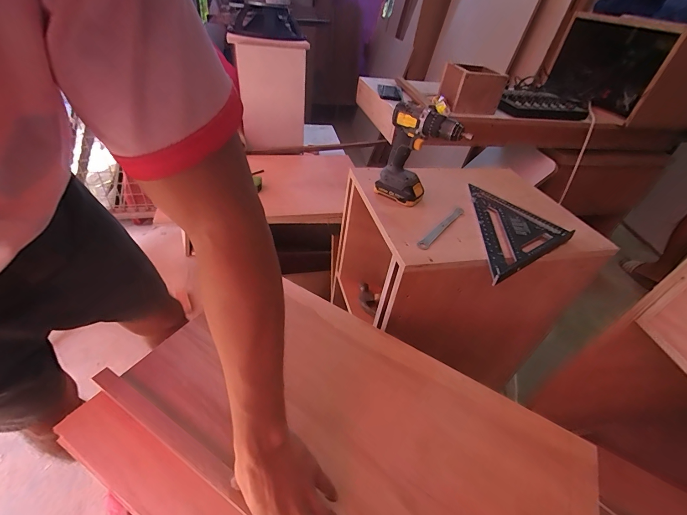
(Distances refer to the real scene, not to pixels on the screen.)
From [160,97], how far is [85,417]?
504mm

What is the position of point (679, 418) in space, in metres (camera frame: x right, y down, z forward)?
(1.026, 0.490, 0.993)

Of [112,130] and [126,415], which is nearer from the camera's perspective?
[112,130]

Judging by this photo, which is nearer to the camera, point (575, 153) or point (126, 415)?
point (126, 415)

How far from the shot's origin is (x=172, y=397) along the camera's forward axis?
1.638 feet

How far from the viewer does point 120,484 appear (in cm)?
42.6

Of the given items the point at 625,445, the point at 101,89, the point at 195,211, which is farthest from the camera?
the point at 625,445

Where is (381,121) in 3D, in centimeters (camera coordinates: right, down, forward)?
(13.9, -50.0, 119.4)

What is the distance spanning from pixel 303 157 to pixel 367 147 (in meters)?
0.316

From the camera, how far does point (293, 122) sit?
1.377 metres

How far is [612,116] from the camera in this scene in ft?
4.043

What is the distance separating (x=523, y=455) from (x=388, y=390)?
8.69 inches

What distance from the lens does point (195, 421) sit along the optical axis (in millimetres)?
477

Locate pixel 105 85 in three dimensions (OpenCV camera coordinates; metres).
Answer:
(-0.135, -0.097, 0.184)

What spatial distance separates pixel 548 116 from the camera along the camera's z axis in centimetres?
119.5

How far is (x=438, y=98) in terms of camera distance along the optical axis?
1125 mm

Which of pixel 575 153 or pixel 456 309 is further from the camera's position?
pixel 575 153

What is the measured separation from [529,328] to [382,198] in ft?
1.818

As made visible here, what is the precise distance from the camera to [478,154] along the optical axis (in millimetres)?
1295

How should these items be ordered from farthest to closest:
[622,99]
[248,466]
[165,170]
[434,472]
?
[622,99]
[434,472]
[248,466]
[165,170]

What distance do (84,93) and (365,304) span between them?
0.882 m

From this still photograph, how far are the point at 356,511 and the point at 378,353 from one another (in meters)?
0.239

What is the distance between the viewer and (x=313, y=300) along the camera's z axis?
678mm
